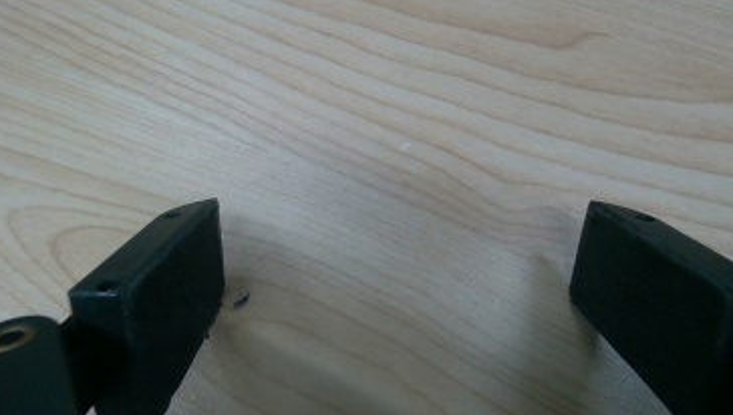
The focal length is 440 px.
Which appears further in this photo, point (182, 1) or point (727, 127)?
point (182, 1)

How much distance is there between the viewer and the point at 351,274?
0.10m

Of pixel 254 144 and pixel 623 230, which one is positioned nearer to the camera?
pixel 623 230

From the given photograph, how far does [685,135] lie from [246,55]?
0.426 ft

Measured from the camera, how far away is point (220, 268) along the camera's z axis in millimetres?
99

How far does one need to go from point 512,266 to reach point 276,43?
97 millimetres

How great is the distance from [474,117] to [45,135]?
123 mm

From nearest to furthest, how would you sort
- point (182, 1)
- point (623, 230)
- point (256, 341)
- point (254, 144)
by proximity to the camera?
1. point (623, 230)
2. point (256, 341)
3. point (254, 144)
4. point (182, 1)

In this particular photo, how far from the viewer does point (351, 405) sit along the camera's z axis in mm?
93

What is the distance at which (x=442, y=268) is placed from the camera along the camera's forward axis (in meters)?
0.11

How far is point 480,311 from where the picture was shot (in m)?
0.10

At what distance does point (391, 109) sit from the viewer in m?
0.13

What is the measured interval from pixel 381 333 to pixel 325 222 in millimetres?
31

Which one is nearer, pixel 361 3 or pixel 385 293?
pixel 385 293

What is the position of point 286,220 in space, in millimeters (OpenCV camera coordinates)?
(-20, 3, 111)

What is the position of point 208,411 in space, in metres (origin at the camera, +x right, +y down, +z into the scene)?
(-0.033, 0.043, 0.091)

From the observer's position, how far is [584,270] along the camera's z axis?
0.09 metres

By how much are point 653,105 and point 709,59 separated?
0.094 feet

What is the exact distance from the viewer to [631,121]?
0.13 metres

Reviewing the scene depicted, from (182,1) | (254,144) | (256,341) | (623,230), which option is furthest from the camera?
(182,1)

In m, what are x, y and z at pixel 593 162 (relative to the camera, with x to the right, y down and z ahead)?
(0.061, -0.012, 0.120)

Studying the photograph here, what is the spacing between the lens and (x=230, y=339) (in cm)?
9.8

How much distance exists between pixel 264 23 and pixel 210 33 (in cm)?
1.8
